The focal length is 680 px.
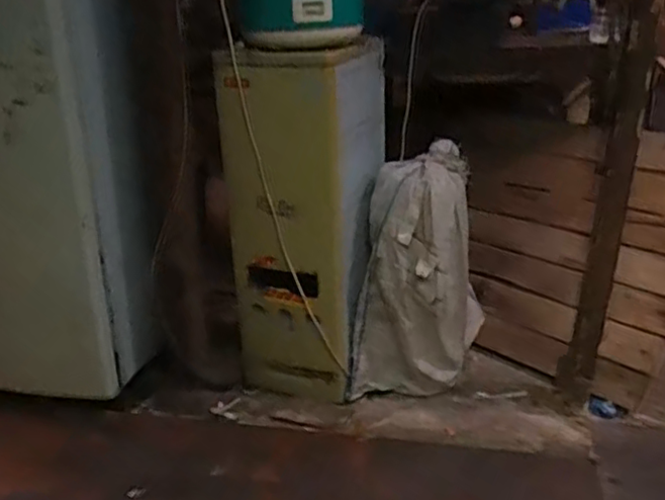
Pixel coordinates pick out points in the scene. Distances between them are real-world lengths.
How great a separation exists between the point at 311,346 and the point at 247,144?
0.51 metres

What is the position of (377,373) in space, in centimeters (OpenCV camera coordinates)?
(11.2, 30.8, 168.4)

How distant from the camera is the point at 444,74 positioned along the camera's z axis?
1.89 m

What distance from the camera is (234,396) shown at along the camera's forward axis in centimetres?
171.5

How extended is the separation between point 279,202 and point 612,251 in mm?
736

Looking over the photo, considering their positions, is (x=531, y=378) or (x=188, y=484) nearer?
(x=188, y=484)

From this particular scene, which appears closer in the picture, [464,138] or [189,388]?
[189,388]

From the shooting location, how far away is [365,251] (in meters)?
1.57

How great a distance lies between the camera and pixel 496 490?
133.2 cm

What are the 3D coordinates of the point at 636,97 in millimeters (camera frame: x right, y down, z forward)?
(584, -293, 1304)

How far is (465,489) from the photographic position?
1.34 metres

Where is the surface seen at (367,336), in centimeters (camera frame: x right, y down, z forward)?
(8.5, 21.0, 164.6)

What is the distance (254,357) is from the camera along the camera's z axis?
5.603 feet

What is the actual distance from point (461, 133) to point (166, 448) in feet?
3.86

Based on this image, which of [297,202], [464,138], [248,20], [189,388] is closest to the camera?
[248,20]

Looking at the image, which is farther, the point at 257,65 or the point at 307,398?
the point at 307,398

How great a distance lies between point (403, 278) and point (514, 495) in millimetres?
508

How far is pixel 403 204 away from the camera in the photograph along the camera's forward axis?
1.50 metres

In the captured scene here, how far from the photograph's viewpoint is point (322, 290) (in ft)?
5.21

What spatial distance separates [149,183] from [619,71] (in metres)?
1.05

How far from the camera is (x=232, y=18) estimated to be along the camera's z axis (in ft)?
4.74

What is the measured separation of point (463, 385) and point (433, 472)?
0.44 metres

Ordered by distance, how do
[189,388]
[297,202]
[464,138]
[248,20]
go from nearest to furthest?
[248,20]
[297,202]
[189,388]
[464,138]
